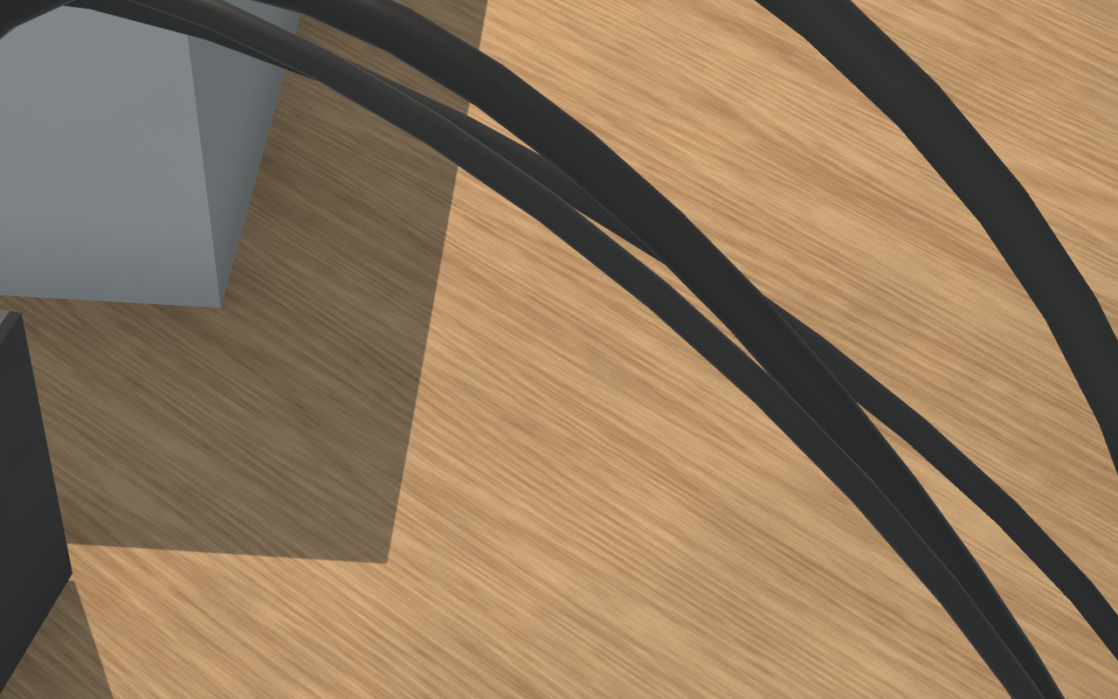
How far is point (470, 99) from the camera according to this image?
45.5 cm

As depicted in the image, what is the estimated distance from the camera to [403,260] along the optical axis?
80.6cm

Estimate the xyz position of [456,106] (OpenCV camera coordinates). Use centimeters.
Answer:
(-3.6, -8.6, 86.7)

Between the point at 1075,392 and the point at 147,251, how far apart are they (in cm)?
29.3

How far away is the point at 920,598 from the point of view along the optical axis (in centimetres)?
70.0

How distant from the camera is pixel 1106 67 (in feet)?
2.904

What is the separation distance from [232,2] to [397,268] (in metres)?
0.101

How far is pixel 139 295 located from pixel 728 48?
0.788ft

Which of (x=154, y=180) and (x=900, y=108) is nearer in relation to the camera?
(x=900, y=108)

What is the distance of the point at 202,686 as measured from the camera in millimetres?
675

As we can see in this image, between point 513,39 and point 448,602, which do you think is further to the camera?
point 513,39

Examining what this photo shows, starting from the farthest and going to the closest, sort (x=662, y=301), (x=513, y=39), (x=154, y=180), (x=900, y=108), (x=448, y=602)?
(x=513, y=39) → (x=154, y=180) → (x=448, y=602) → (x=900, y=108) → (x=662, y=301)

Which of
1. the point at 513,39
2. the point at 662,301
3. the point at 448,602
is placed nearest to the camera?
the point at 662,301

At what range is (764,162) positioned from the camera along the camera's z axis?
0.845 meters

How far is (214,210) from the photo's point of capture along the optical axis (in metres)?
0.770

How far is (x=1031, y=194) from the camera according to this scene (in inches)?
32.77

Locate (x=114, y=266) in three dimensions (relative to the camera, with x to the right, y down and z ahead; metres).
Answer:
(-0.141, -0.026, 0.781)

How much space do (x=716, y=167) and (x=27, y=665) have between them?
298 mm

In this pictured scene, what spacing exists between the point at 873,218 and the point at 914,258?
0.024 meters

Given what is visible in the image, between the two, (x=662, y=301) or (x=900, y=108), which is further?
(x=900, y=108)

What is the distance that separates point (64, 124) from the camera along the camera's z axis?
743 millimetres

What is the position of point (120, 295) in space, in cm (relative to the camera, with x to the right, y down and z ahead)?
(-14.0, -1.7, 78.9)

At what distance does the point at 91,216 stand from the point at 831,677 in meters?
0.272
